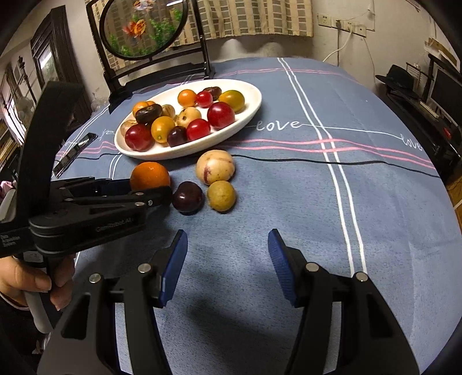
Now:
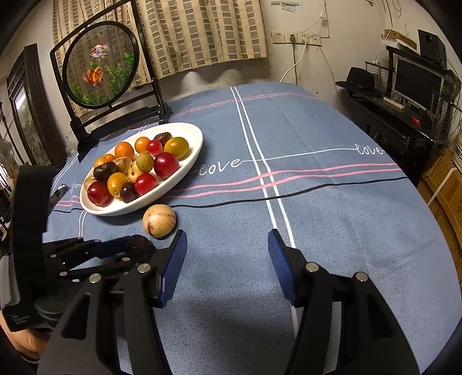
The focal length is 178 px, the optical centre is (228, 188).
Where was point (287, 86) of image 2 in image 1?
[333, 67]
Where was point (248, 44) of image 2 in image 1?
[294, 21]
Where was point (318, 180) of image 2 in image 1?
[373, 156]
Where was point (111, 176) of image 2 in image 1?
[157, 119]
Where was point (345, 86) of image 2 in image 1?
[385, 81]
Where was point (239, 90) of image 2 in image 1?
[287, 61]
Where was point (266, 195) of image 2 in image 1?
[327, 159]
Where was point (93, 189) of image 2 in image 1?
[133, 132]
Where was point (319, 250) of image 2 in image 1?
[374, 220]
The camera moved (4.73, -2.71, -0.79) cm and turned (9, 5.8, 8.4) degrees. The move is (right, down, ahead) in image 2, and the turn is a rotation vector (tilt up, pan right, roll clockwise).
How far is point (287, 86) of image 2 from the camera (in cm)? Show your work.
In image 1: (333, 67)
Lens distortion: too large to triangulate
Depth ≈ 50.0 cm
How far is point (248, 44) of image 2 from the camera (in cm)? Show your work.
In image 1: (294, 21)
Lens distortion: too large to triangulate
Depth ≈ 72.7 cm
